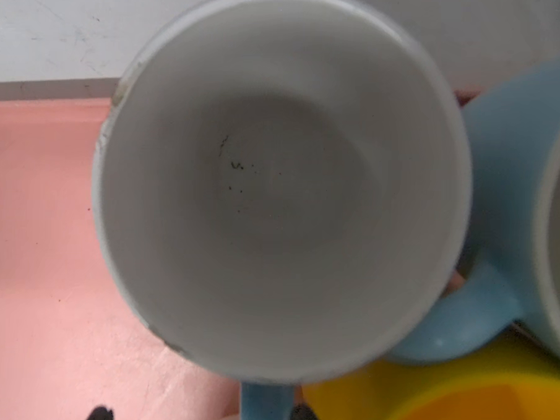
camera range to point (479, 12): 19 cm
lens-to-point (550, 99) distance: 10 cm
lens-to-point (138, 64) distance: 9 cm
